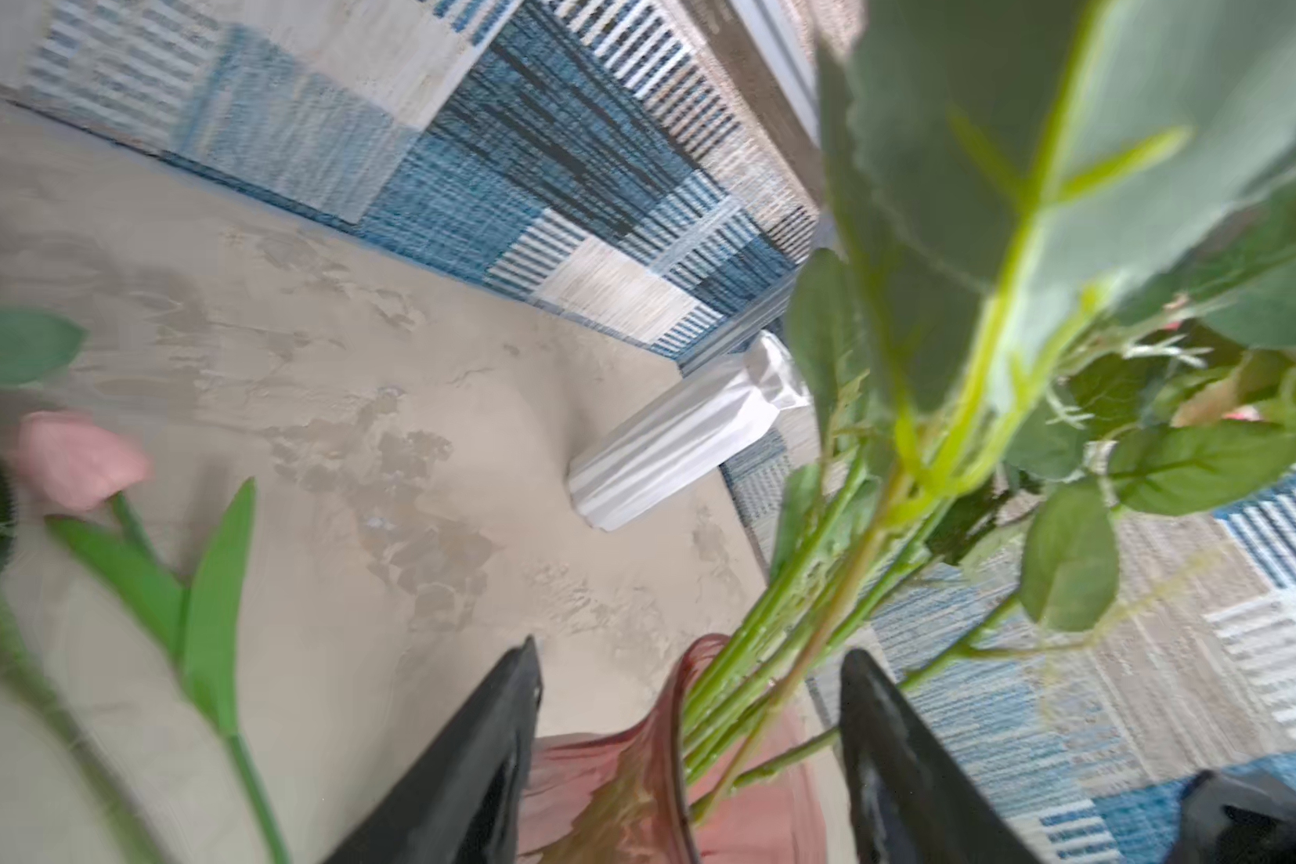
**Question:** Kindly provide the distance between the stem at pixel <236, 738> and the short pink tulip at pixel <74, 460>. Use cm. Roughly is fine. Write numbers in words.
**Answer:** Fourteen centimetres.

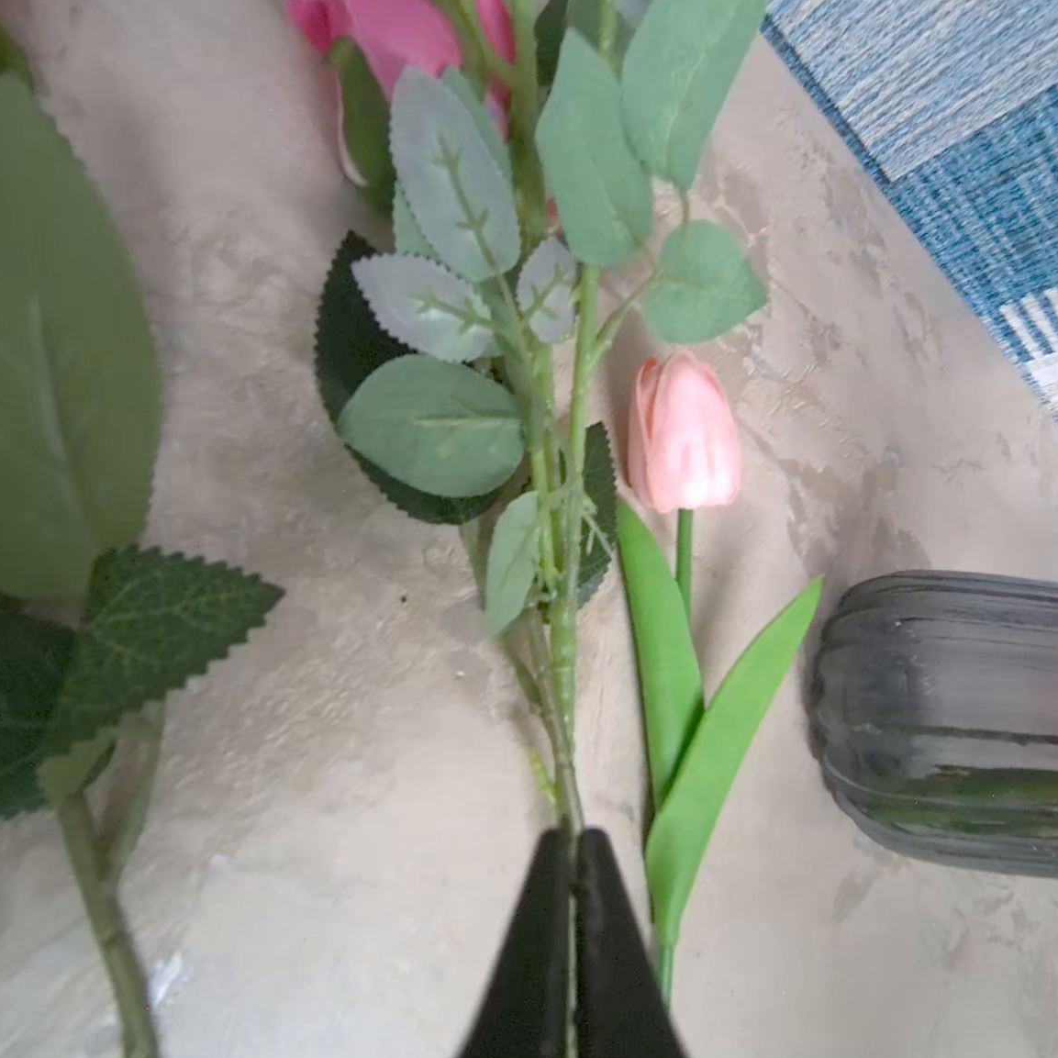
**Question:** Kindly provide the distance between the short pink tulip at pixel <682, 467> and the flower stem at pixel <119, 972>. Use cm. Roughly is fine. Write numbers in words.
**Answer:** Fifteen centimetres.

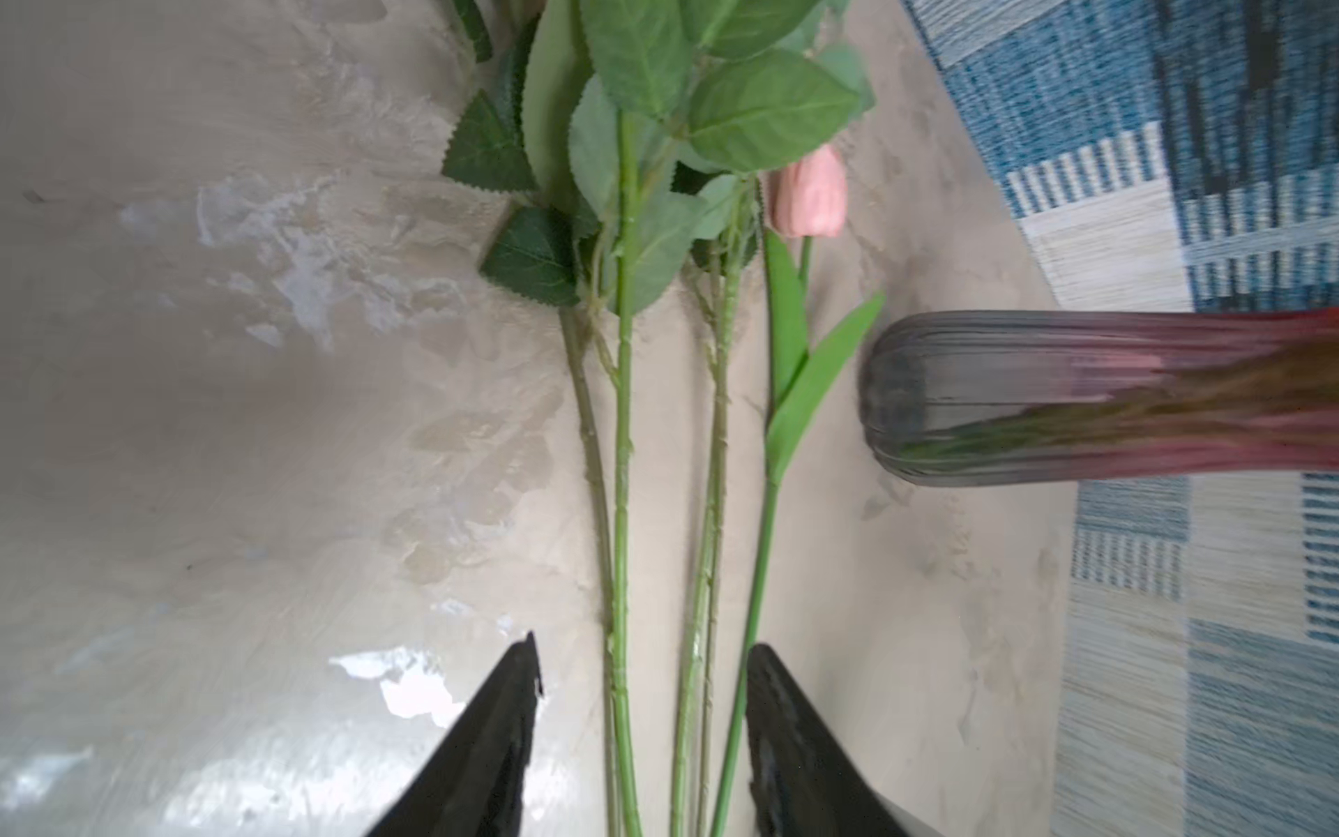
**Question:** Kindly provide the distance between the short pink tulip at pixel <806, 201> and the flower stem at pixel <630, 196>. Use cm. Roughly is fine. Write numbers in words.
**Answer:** Eleven centimetres.

